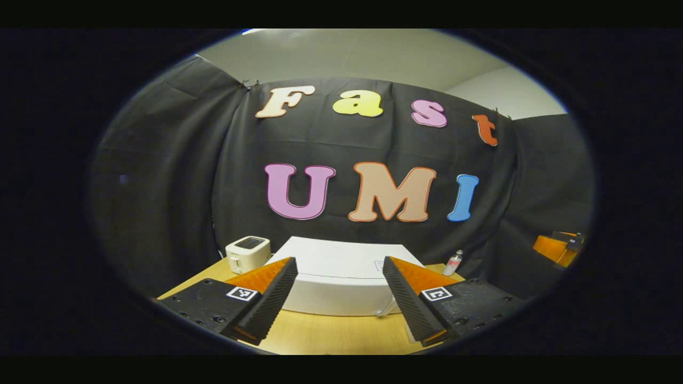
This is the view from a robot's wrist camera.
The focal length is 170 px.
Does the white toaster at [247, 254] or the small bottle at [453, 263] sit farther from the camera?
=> the small bottle
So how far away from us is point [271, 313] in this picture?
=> 2.8 in
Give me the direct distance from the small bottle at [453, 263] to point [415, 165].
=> 20.4 in
